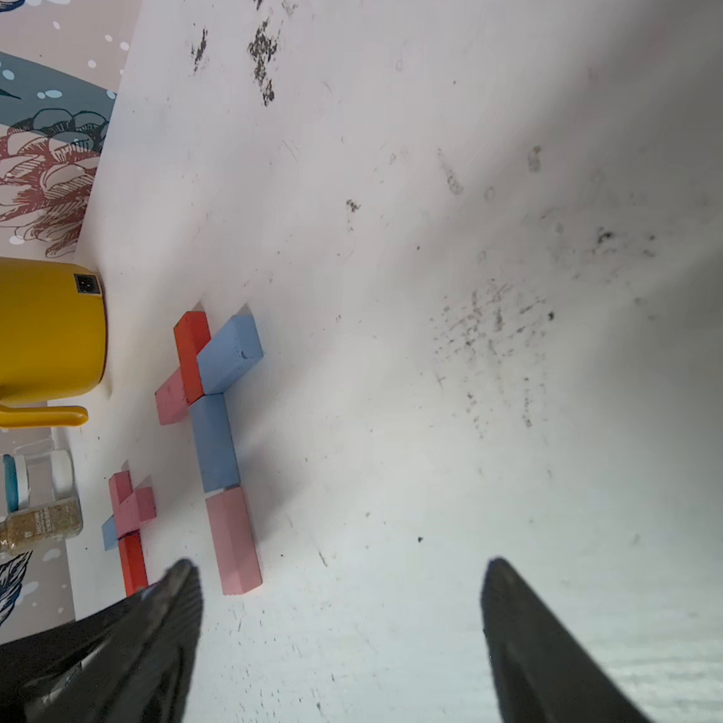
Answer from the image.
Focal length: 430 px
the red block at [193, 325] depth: 0.317 m
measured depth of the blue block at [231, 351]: 0.270 m
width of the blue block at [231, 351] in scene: 0.034 m
